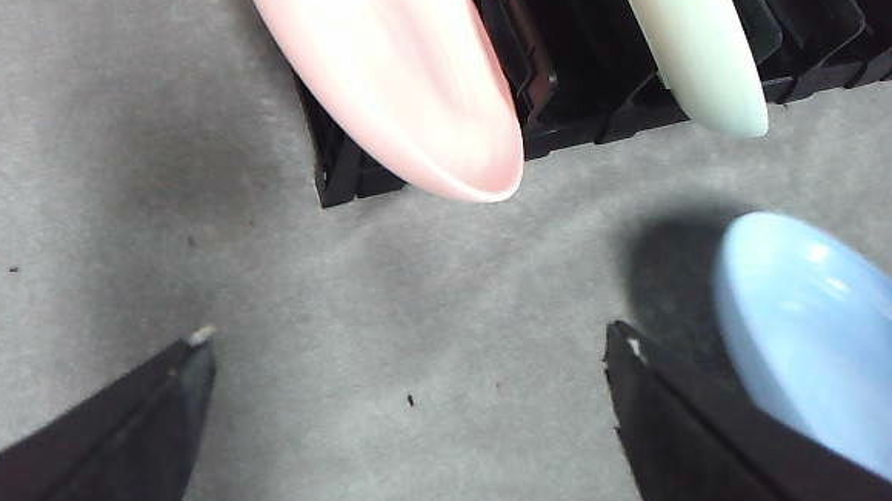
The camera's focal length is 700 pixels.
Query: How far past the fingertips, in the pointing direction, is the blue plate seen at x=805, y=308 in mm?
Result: 206
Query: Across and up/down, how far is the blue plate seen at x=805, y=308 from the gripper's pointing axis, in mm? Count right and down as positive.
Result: 199, 116
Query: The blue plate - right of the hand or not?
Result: Yep.
